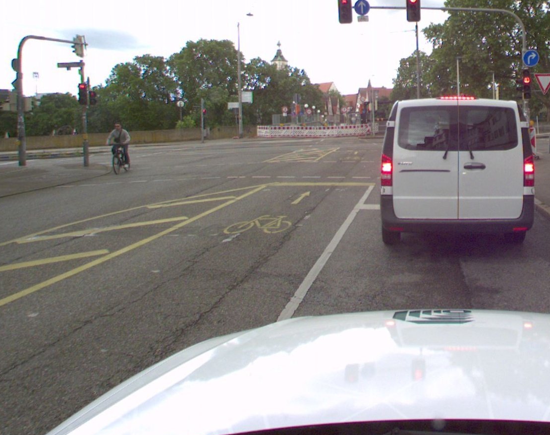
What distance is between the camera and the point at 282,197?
414 inches

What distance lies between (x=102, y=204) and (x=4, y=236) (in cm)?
269

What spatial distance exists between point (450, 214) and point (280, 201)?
513cm

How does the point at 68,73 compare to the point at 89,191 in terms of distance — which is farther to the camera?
the point at 68,73

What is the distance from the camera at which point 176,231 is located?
7.91m

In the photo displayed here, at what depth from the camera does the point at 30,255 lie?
7.20 m

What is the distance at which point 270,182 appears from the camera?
42.1 ft

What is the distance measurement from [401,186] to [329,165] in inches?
433

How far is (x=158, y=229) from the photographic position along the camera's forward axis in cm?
814

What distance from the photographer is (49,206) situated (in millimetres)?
11739

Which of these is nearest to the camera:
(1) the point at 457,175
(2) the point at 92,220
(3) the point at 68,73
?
(1) the point at 457,175

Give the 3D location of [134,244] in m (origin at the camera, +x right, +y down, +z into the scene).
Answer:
(-1.67, 0.28, 7.24)

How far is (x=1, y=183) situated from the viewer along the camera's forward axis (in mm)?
17178

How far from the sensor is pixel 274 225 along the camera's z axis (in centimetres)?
786

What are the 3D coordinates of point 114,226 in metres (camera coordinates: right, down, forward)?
(-2.26, 0.05, 8.61)

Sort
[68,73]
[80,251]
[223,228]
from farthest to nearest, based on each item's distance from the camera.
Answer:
[68,73], [223,228], [80,251]

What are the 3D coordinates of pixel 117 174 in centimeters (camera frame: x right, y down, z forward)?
(-497, -158, 1875)

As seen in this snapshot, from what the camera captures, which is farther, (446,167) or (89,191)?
(89,191)

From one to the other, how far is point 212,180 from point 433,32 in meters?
35.4

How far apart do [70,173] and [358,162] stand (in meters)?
9.80

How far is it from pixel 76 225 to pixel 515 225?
6867mm

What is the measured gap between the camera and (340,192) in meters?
10.9

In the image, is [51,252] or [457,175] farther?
[51,252]
